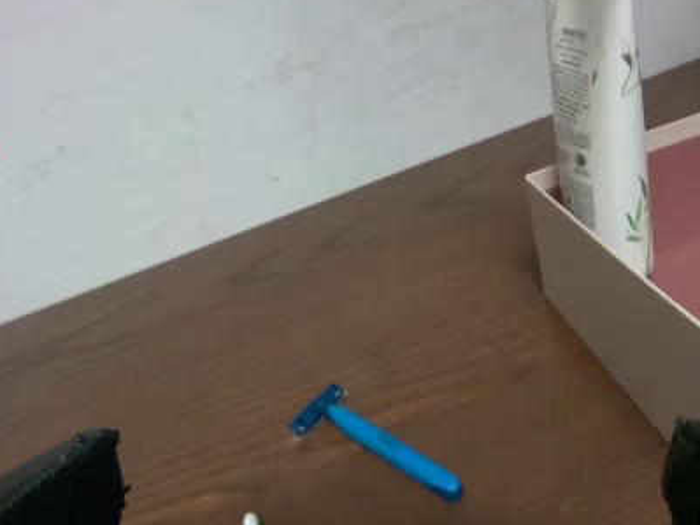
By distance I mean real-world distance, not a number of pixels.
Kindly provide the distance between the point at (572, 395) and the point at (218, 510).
20.4cm

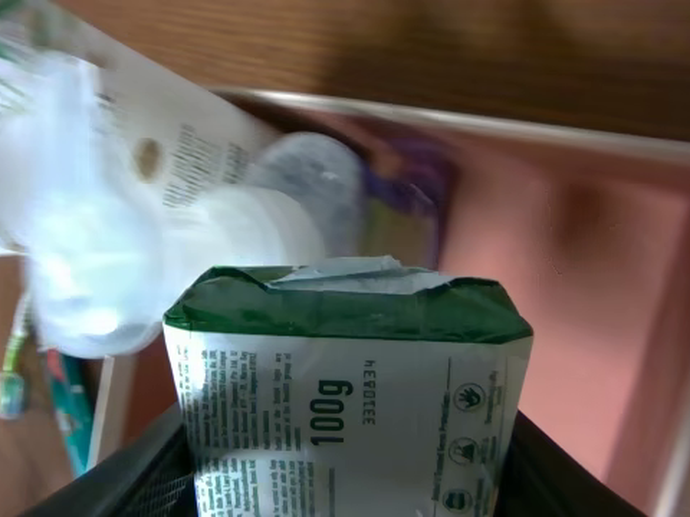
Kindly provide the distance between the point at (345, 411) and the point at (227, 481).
2.4cm

